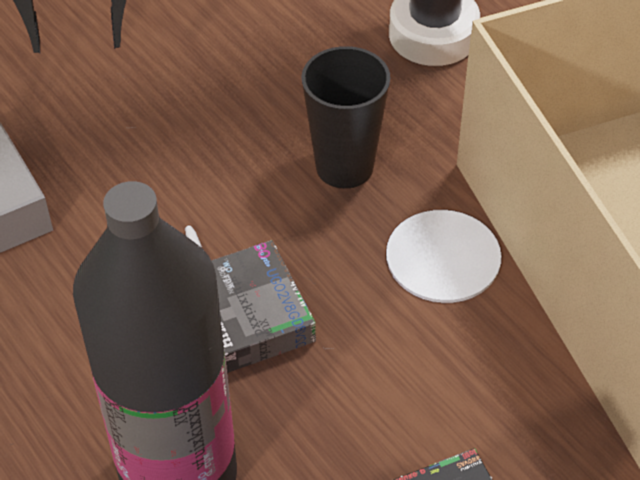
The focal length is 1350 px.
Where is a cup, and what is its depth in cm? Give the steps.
Position in the image: (345, 126)
Edge pixels: (346, 46), (346, 188)
Size in pixels = 188 - 46 = 142 px
Actual size: about 12.5 cm
Distance = focal length * actual size / size in pixels = 1350 * 12.5 / 142 = 118.8 cm
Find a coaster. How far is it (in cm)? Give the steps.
Position in the image: (443, 256)
Edge pixels: (387, 256), (500, 256)
Size in pixels = 500 - 387 = 113 px
Actual size: about 9.5 cm
Distance = focal length * actual size / size in pixels = 1350 * 9.5 / 113 = 113.5 cm
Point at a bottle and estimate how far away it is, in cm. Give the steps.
Position in the image: (155, 345)
Edge pixels: (84, 341), (221, 326)
Size in pixels = sqrt((221 - 84)^2 + (341 - 326)^2) = 138 px
Actual size: about 8.5 cm
Distance = focal length * actual size / size in pixels = 1350 * 8.5 / 138 = 83.2 cm
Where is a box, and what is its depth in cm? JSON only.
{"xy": [260, 307], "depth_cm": 106.6}
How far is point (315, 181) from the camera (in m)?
1.184
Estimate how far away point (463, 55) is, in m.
1.272
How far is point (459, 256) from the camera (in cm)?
112.6
